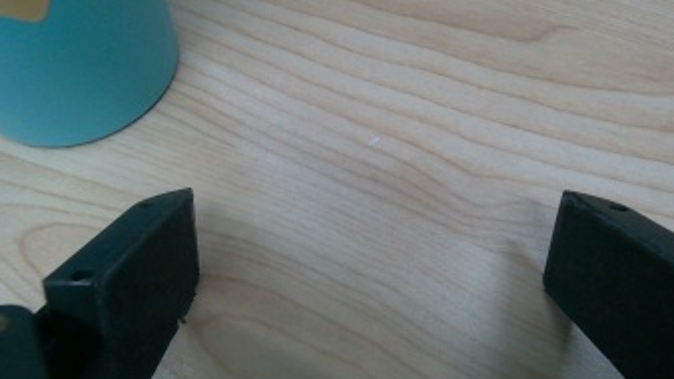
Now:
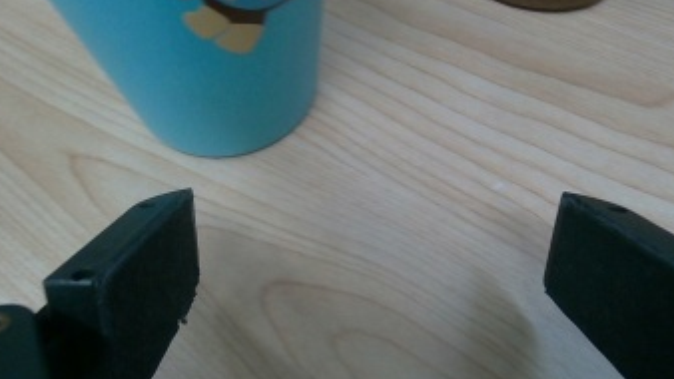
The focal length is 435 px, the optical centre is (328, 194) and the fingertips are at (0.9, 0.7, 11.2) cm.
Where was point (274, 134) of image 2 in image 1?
[132, 114]
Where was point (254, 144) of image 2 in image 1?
[110, 127]
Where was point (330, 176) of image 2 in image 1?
[194, 152]
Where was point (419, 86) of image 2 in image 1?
[291, 45]
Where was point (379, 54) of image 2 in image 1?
[248, 15]
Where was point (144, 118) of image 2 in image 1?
out of view
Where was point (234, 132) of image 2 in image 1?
[81, 117]
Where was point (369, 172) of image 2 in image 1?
[237, 143]
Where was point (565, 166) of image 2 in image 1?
[443, 112]
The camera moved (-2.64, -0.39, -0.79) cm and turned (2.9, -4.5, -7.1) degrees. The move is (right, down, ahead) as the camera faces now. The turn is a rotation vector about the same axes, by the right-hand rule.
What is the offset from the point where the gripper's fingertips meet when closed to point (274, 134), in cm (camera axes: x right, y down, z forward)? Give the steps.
Same point in image 1: (132, 114)
Lens distortion: small
With the camera's turn undone = (132, 114) rotated by (-2.9, 4.5, 7.1) degrees = (183, 118)
Parallax in x = 183 - 274 = -91 px
Pixels from centre = 183 - 328 = -145 px
Depth = (focal length * move right - pixels from centre * move ahead) / parallax = (435 * (-2.64) - (-145) * (-0.79)) / (-91) = (-1148.4 - 114.55) / (-91) = -1262.95 / (-91) = 13.9 cm
Right of the camera = (x - centre x) * depth / focal length = (274 - 328) * 13.9 / 435 = -1.7 cm
Down from the camera = (y - centre y) * depth / focal length = (134 - 194) * 13.9 / 435 = -1.9 cm
From the fingertips = (right, down, depth) - fingertips = (-1.7, -1.9, 13.9) - (0.9, 0.7, 11.2) = (-2.6, -2.6, 2.7) cm
Between the fingers? no
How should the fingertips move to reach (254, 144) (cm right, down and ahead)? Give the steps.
Same point in image 1: (110, 127)
Lens distortion: small
With the camera's turn undone = (110, 127) rotated by (-2.9, 4.5, 7.1) degrees = (161, 128)
Parallax in x = 161 - 254 = -93 px
Pixels from centre = 161 - 328 = -167 px
Depth = (focal length * move right - pixels from centre * move ahead) / parallax = (435 * (-2.64) - (-167) * (-0.79)) / (-93) = (-1148.4 - 131.93) / (-93) = -1280.33 / (-93) = 13.8 cm
Right of the camera = (x - centre x) * depth / focal length = (254 - 328) * 13.8 / 435 = -2.3 cm
Down from the camera = (y - centre y) * depth / focal length = (144 - 194) * 13.8 / 435 = -1.6 cm
From the fingertips = (right, down, depth) - fingertips = (-2.3, -1.6, 13.8) - (0.9, 0.7, 11.2) = (-3.2, -2.3, 2.6) cm
Between the fingers? no
